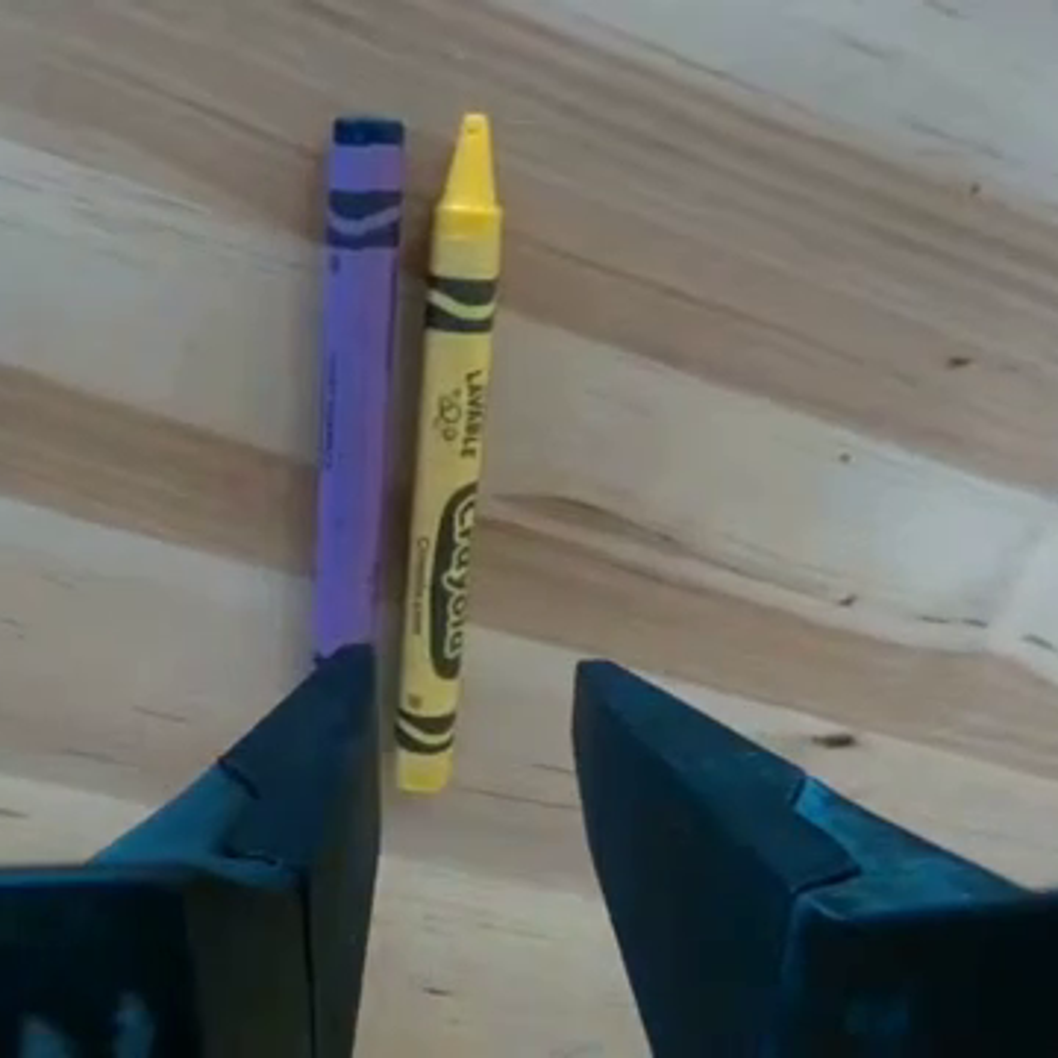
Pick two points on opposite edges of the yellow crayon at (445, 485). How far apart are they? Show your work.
Actual size ≈ 9.2 cm
Edge pixels: (420, 792), (476, 115)
Apparent size = sqrt((476 - 420)^2 + (792 - 115)^2) = 679 px
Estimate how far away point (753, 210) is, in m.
0.121
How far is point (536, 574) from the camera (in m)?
0.138
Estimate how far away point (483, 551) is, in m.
0.136
